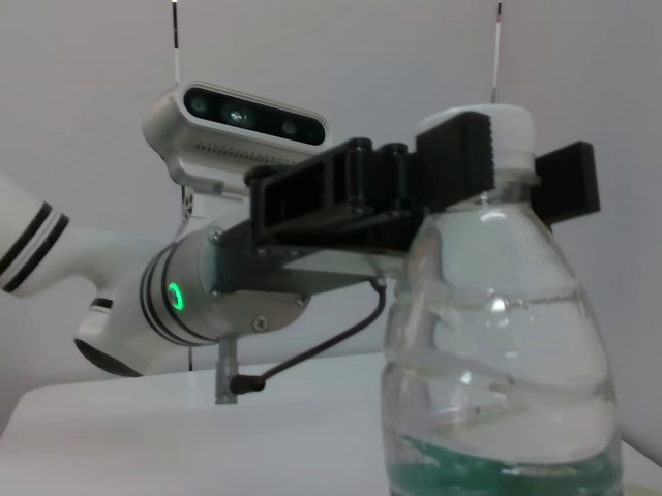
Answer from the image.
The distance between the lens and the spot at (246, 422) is 658 mm.
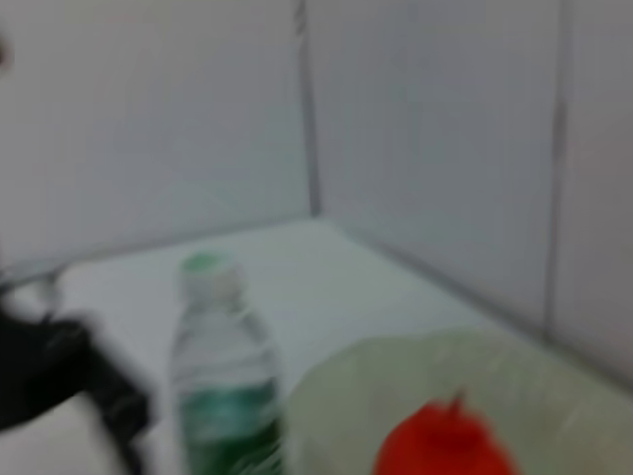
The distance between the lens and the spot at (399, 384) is 537 mm.
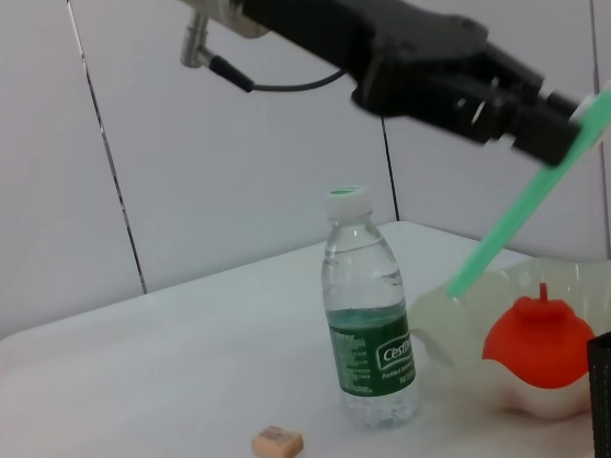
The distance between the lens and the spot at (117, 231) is 908 mm.
